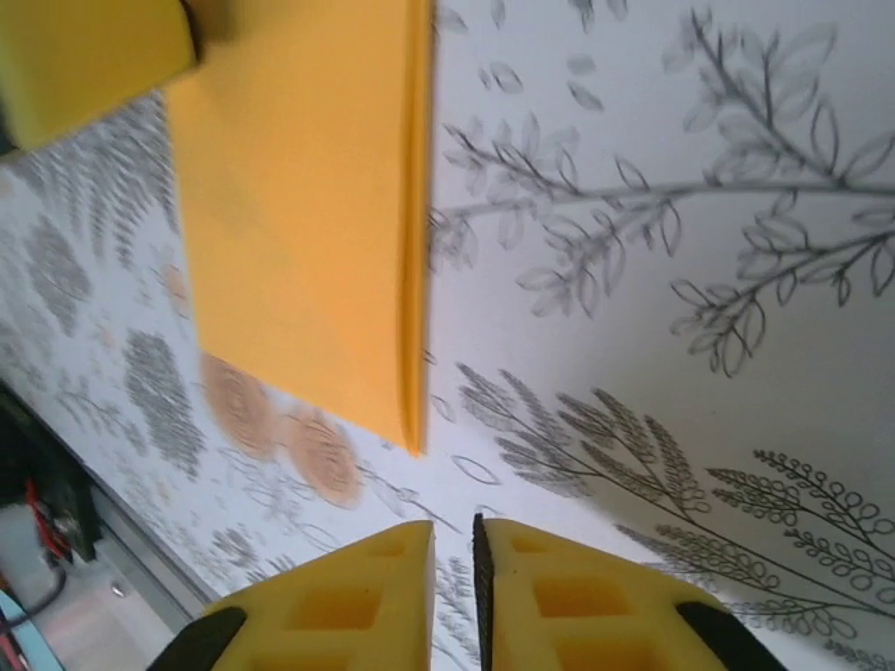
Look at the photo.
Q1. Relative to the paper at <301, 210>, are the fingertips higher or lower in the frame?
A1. The fingertips are lower in the frame.

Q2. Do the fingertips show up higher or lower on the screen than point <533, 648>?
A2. In the picture, the fingertips appear higher than point <533, 648>.

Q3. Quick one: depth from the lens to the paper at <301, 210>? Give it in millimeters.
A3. Maybe 127 millimeters.

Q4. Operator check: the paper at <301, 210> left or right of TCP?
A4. Left, no doubt.

